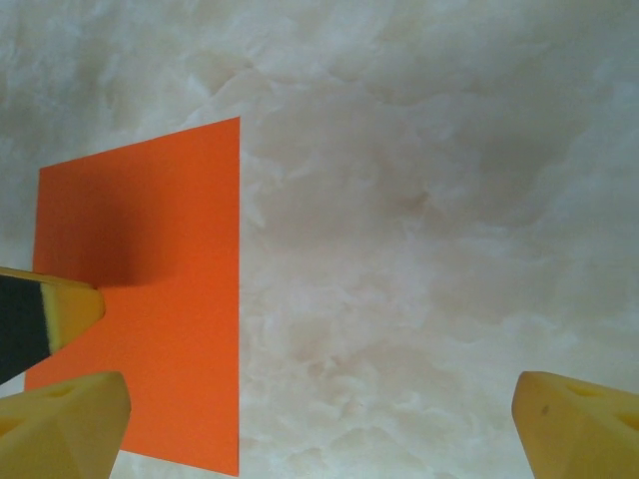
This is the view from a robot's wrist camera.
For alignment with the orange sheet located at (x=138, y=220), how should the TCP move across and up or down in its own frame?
11.8 cm to the left, then 2.4 cm down

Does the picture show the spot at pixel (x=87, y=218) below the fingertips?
no

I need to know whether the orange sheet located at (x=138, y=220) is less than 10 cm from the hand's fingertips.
no

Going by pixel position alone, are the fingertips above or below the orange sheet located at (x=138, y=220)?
below

